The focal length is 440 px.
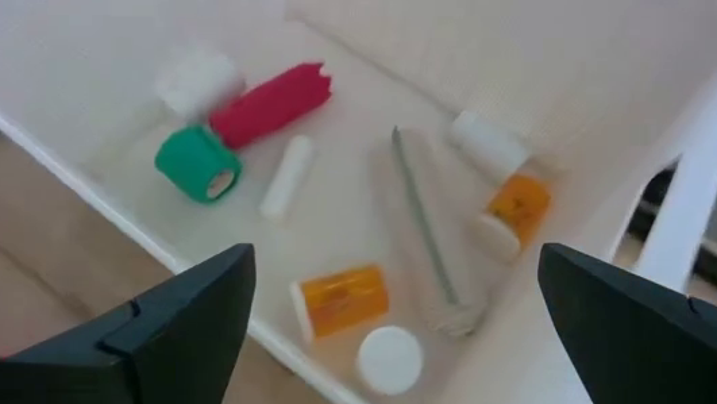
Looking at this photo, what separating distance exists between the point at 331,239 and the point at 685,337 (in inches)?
12.38

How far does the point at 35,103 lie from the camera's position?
300 mm

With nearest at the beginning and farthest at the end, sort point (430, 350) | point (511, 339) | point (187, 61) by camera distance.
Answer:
1. point (511, 339)
2. point (430, 350)
3. point (187, 61)

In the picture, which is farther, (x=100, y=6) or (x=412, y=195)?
(x=412, y=195)

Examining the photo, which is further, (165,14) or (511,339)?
(165,14)

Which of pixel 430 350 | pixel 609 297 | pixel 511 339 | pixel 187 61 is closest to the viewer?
pixel 609 297

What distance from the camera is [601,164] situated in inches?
12.77

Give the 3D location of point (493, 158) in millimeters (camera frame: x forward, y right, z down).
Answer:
(403, 125, -40)

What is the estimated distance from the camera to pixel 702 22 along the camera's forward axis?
0.816 feet

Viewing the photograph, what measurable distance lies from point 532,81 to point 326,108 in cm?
18.7

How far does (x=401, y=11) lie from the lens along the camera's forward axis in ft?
1.256

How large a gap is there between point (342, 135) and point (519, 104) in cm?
16.0

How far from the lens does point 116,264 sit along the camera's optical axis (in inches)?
13.95

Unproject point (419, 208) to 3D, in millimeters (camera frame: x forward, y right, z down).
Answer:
(373, 52, 6)

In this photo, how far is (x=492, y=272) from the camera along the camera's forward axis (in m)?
0.371

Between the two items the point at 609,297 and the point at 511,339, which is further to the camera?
the point at 511,339

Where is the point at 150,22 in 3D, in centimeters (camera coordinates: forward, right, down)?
(34.0, -16.1, -13.9)

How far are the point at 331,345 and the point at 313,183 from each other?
13.8cm

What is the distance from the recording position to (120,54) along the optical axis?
1.099 ft

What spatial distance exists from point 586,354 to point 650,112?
0.849 ft

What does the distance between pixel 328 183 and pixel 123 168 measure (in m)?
0.176

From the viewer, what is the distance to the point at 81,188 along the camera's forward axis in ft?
0.517

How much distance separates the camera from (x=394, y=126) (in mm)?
423
